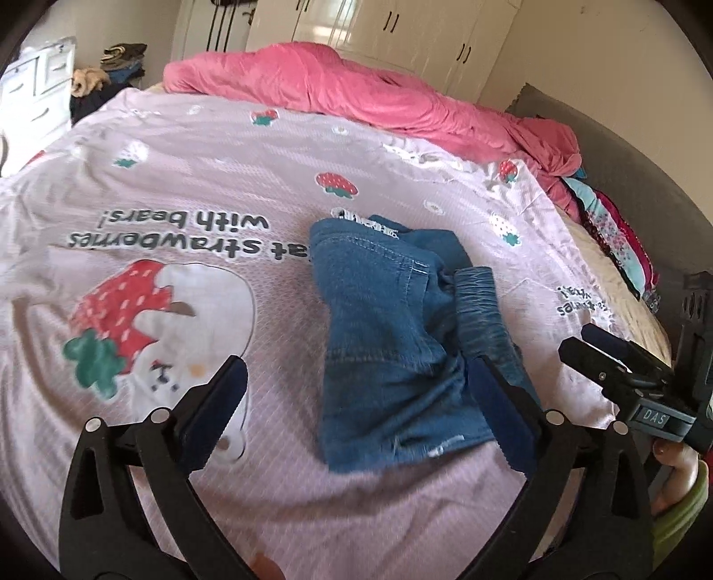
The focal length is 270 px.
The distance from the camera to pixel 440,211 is 40 cm.
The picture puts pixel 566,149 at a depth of 87 cm.
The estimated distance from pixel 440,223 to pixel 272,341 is 29 cm.
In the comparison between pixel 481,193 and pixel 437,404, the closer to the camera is pixel 437,404.
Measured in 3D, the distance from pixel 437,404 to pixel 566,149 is 137 cm.
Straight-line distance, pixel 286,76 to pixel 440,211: 53 cm.
